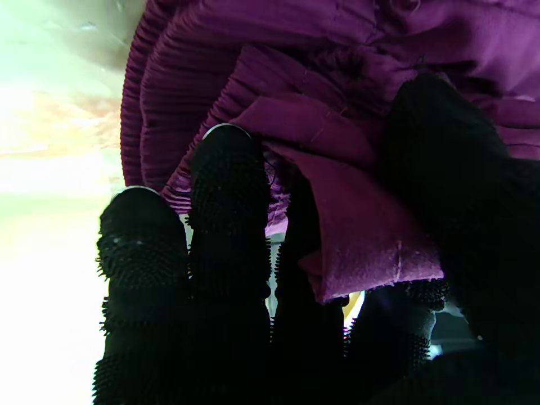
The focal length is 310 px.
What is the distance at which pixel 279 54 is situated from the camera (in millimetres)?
92

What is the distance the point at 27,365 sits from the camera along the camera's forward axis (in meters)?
0.45

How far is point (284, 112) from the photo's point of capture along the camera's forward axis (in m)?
0.09

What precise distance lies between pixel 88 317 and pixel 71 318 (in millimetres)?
29

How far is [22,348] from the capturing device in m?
0.45

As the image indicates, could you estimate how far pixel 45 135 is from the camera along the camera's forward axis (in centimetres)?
17.0

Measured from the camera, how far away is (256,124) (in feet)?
0.28

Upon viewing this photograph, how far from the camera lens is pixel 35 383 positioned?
0.46m

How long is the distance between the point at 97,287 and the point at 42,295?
8.6 centimetres

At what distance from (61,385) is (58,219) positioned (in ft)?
0.82

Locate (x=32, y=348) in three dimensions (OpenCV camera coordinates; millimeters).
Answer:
(-334, 206, 458)

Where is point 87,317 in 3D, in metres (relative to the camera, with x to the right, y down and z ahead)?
(-0.300, 0.191, 0.533)

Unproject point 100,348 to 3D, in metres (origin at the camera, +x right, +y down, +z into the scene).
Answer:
(-0.287, 0.250, 0.547)

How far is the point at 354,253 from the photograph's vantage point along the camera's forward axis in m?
0.07

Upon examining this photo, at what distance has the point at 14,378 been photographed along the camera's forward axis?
43.4 centimetres
